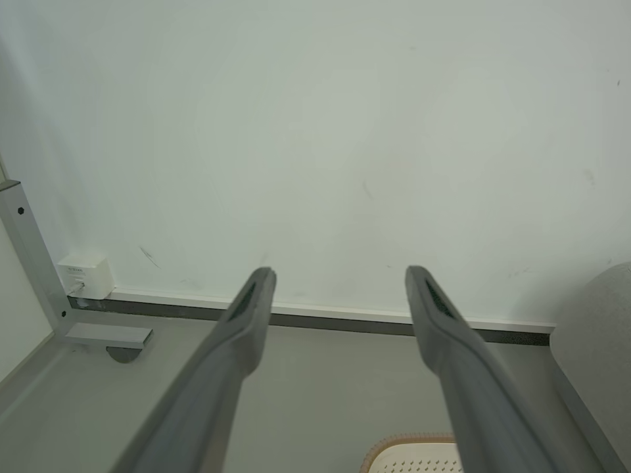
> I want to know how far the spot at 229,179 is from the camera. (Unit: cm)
64.2 centimeters
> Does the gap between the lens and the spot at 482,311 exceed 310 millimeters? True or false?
True
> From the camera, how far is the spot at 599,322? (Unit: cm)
50.6 centimeters
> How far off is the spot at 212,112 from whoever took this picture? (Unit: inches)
23.2 inches
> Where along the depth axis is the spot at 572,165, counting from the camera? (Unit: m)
0.576 meters
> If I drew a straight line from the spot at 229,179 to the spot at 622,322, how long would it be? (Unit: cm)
72.6 centimeters
